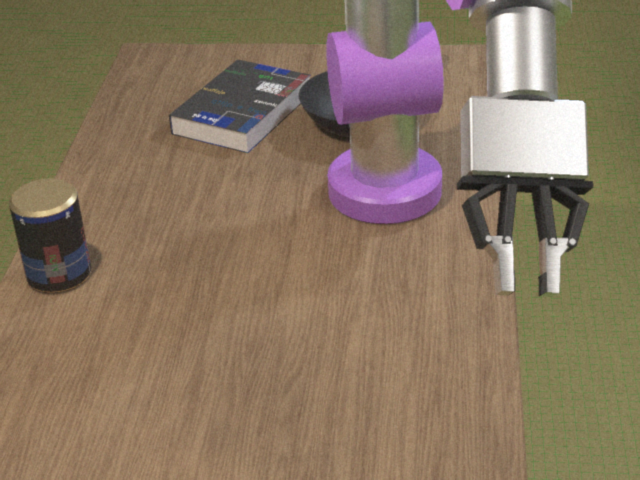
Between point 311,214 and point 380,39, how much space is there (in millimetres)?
243

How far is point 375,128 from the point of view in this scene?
1.37 meters

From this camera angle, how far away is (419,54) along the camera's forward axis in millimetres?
1322

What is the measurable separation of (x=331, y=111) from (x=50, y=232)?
49.5cm

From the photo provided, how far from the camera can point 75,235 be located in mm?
1302

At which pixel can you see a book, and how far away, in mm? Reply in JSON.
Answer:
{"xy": [239, 106], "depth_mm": 1599}

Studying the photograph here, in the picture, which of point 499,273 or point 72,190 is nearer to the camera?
point 499,273

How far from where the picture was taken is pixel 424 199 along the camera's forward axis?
1.41m

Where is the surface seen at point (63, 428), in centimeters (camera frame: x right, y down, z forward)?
(-24.9, 18.3, 115.2)

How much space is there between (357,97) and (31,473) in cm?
53.4

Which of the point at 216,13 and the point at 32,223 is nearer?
the point at 32,223

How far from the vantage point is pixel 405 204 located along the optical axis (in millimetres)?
1395

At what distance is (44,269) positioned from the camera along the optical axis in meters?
1.30

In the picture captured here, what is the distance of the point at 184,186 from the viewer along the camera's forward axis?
149.9 centimetres

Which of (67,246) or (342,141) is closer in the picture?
(67,246)

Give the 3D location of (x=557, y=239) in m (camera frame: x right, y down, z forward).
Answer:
(0.182, 0.000, 0.906)

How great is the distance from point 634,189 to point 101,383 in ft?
5.86

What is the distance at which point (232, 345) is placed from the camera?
1242 mm
